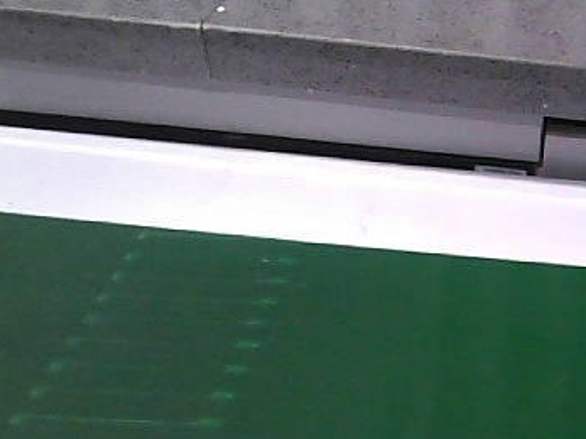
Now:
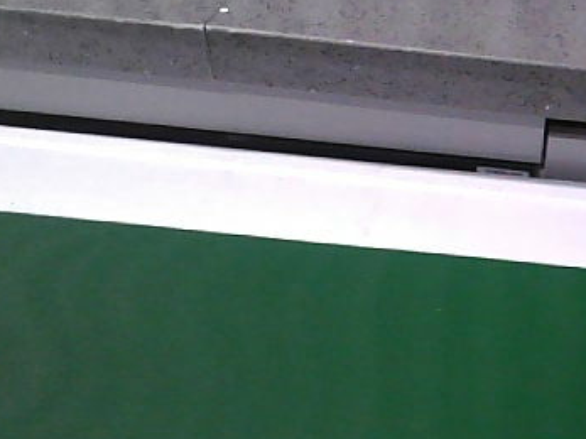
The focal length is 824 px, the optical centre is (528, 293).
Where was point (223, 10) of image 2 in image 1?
[220, 10]
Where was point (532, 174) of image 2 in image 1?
[531, 173]
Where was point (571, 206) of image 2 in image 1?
[570, 205]
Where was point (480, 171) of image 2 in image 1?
[478, 170]
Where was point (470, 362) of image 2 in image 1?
[469, 361]
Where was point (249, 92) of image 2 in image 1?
[247, 91]
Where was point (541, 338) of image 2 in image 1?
[539, 337]
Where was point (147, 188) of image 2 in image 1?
[146, 187]
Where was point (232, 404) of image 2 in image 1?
[231, 404]
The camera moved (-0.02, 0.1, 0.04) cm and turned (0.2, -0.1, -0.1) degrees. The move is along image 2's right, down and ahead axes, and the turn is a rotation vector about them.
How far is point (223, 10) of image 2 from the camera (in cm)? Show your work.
Same point in image 1: (220, 10)
Lens distortion: small
With the camera's turn undone = (220, 10) rotated by (-0.2, 0.1, 0.1) degrees = (222, 13)
Shift in y = 13 − 10 = 3 px, too small to triangulate
Estimated depth ≈ 53.8 cm
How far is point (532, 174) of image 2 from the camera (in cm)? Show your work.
Same point in image 1: (531, 173)
Lens distortion: small
With the camera's turn undone = (531, 173) rotated by (-0.2, 0.1, 0.1) degrees = (533, 176)
Shift in y = 176 − 174 = 2 px, too small to triangulate
Estimated depth ≈ 58.5 cm
